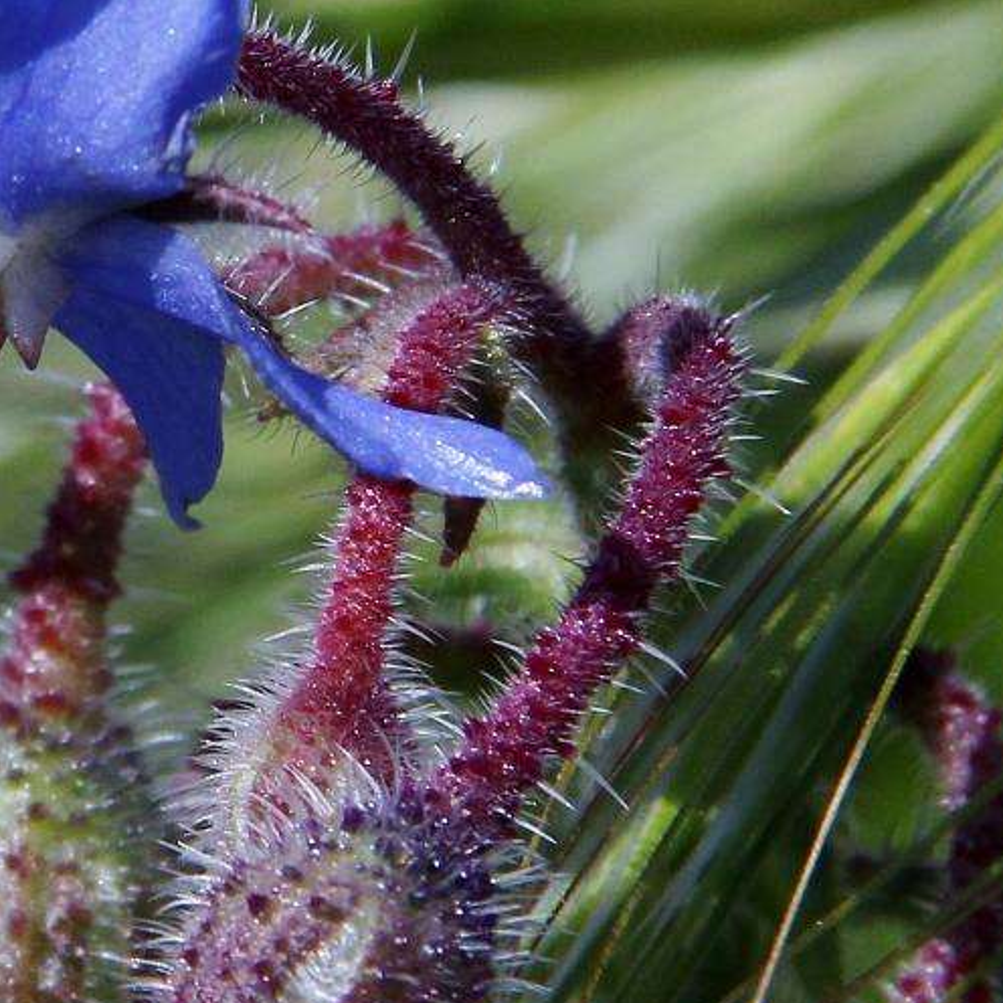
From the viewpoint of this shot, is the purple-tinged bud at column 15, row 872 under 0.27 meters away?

yes

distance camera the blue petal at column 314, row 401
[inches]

4.0 inches

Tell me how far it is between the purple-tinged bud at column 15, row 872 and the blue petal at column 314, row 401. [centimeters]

1.8 centimeters

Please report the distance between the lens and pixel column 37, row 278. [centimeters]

10.8 centimeters

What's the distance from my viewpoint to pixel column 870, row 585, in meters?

0.112 meters

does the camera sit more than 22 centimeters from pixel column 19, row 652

no

